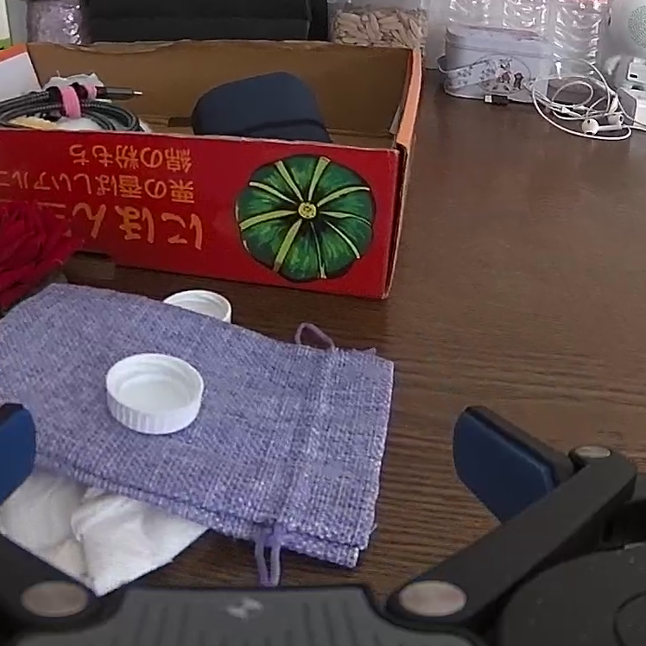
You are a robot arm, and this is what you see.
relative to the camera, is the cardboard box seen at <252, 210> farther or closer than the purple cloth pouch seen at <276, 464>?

farther

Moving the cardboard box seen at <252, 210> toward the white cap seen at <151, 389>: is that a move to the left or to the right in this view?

left

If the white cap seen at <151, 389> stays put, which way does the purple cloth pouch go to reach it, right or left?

left

